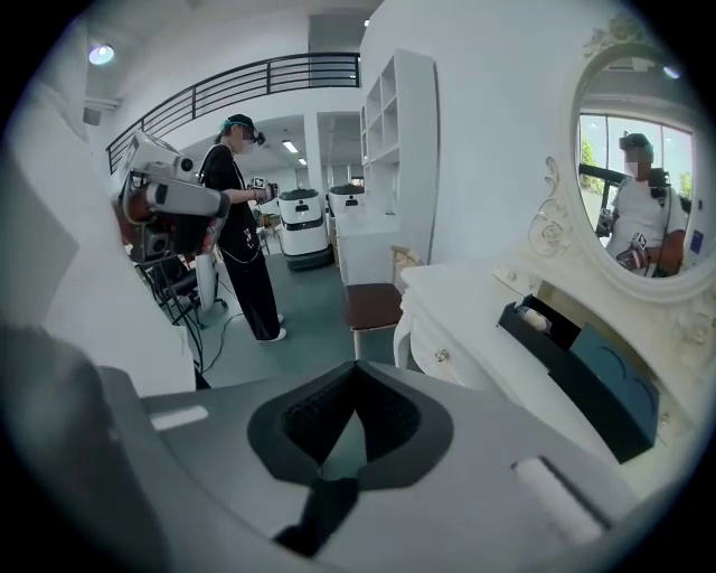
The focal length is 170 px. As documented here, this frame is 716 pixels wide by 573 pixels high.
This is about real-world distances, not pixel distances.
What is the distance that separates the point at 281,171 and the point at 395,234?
179.06 inches

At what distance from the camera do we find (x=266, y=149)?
3330mm

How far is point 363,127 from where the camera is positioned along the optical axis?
1.359 meters

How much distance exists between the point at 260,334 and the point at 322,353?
496 mm

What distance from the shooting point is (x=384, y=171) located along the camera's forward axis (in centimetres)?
141.7

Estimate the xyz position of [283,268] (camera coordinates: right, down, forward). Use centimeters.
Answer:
(-110.3, -22.4, 241.6)

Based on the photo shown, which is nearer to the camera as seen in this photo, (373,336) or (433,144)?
(433,144)

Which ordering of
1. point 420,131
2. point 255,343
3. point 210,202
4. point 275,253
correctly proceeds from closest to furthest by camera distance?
point 210,202 < point 420,131 < point 255,343 < point 275,253

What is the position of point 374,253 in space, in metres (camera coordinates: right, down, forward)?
(0.109, -0.188, 1.066)

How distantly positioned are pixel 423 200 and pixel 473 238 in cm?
40.1

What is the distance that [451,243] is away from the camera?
0.921 m

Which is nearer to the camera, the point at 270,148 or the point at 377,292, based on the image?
the point at 377,292

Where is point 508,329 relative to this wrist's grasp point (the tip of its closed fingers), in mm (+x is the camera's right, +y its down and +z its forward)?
(341, 50, 187)

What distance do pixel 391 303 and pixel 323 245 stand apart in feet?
5.278

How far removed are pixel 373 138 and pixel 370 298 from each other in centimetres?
139.9

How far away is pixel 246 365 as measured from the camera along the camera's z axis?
1024mm

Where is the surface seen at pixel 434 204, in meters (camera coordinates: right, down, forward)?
(0.499, -0.508, 0.979)

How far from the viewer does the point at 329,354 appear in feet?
3.733

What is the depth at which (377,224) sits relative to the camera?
3.960 ft

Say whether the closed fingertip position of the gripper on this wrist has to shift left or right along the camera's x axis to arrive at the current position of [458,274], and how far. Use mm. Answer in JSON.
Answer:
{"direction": "right", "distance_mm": 348}

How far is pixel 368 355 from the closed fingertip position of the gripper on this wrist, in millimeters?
1117

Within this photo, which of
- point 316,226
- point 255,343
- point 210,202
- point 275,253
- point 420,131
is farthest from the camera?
point 275,253

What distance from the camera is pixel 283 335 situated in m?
1.269

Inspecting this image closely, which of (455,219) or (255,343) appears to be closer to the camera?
(455,219)

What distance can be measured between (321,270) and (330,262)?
0.207 m

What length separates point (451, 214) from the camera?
0.871 meters

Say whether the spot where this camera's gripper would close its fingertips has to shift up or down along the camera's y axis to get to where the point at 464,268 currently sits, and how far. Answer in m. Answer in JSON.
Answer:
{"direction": "up", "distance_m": 0.108}
